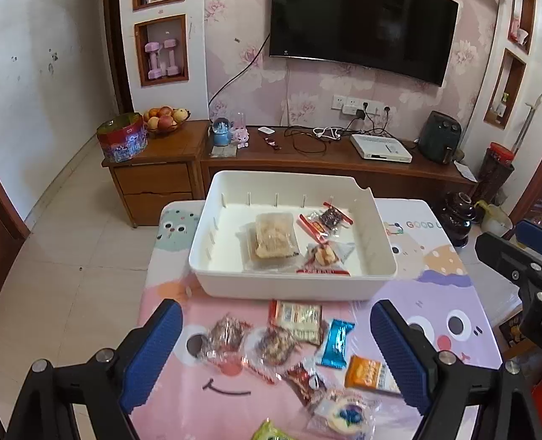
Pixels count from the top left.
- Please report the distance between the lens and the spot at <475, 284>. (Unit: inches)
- Approximately 46 in.
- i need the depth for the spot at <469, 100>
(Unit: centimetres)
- Looks like 129 cm.
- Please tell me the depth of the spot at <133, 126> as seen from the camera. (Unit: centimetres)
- 99 cm.
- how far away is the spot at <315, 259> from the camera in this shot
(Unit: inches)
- Around 16 in.
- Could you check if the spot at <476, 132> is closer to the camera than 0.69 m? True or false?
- false
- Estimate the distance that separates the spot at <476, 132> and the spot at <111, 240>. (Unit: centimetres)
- That's roughly 252 cm.
